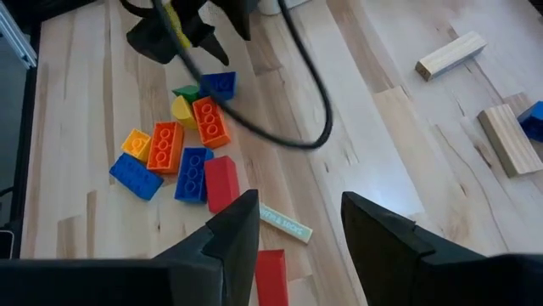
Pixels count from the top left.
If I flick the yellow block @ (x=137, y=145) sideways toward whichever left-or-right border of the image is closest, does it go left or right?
Left
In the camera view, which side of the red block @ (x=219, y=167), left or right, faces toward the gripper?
Right
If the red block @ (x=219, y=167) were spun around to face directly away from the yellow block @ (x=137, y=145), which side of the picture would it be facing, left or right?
Right
